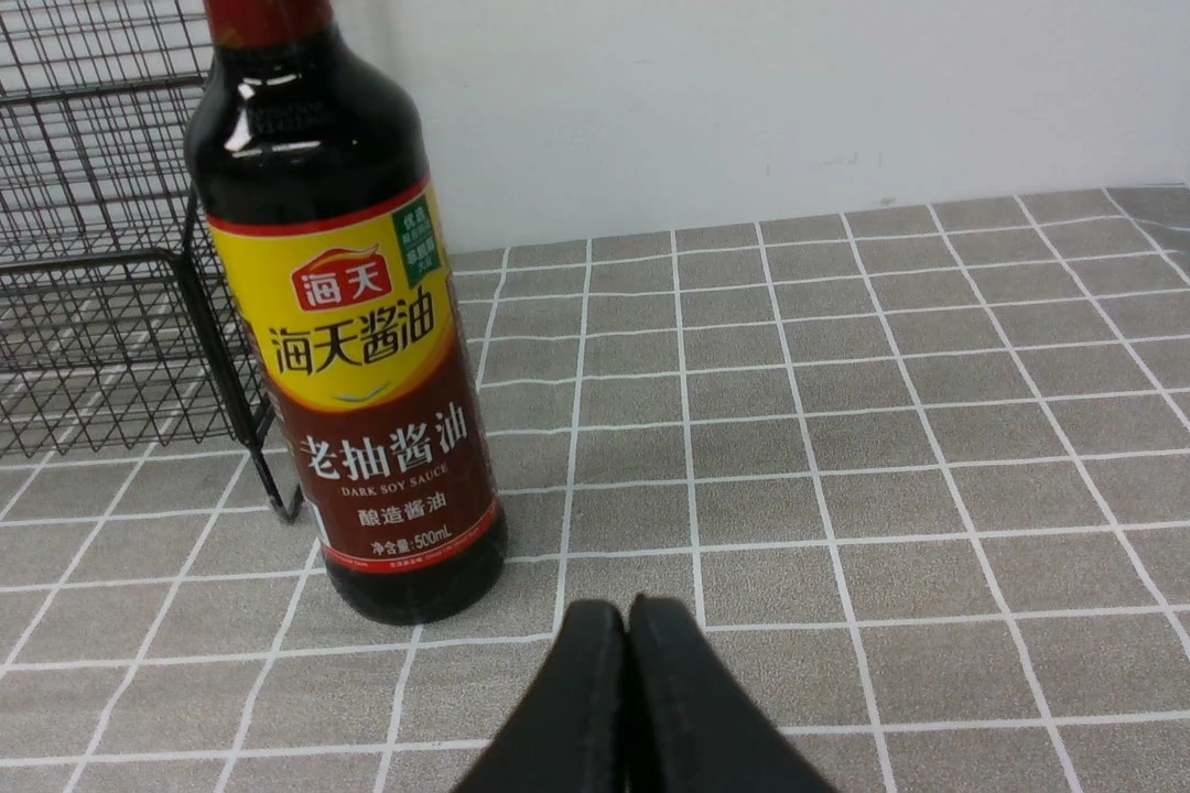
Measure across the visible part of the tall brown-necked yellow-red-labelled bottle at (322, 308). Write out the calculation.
Physical size ≈ 5.5 cm
Edge pixels: (248, 325), (451, 281)
Apparent size = √((451 - 248)² + (325 - 281)²) = 208 px
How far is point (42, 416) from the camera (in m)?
0.481
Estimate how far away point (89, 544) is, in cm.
39.7
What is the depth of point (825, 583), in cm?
33.7
